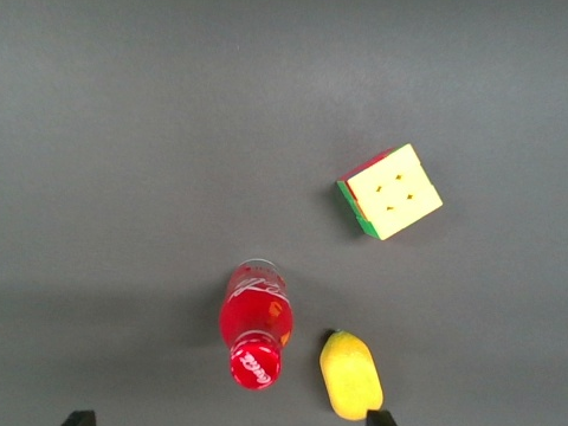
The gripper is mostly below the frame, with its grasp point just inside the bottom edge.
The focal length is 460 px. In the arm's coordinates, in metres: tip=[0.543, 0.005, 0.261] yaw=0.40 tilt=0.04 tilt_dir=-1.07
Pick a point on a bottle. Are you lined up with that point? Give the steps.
Bottle: pixel (256, 311)
Spot straight below the gripper: (240, 306)
Gap right in the picture ≈ 0.010 m
Gap up in the picture ≈ -0.003 m
Picture right, in the arm's axes = (cos(yaw), sin(yaw)) = (cos(0.40), sin(0.40)) = (0.921, 0.389)
Picture up, in the arm's axes = (-sin(yaw), cos(yaw)) = (-0.389, 0.921)
Move = gap right · picture right + gap up · picture up = 0.010 · (0.921, 0.389) + (-0.003) · (-0.389, 0.921) = (0.010, 0.001) m
Target = tip + move = (0.543, 0.005) + (0.010, 0.001) = (0.553, 0.006) m
Distance to move = √(0.010² + 0.001²) = 0.010 m
Lined up (within 0.02 m)? 0.010 < 0.02, so yes
